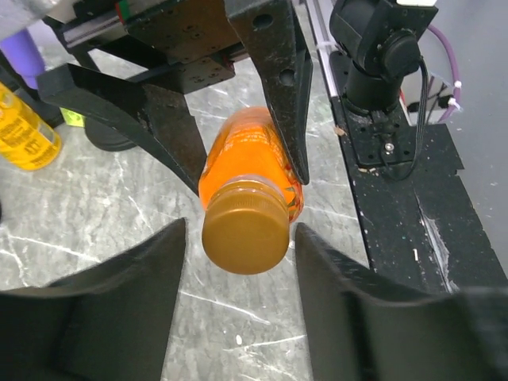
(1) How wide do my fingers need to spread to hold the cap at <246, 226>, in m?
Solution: ~0.037 metres.
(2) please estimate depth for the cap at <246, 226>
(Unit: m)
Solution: ~0.132 metres.
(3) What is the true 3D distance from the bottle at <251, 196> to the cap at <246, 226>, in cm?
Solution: ~1.3 centimetres.
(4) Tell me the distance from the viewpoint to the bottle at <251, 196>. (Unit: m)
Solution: ~0.133 metres.
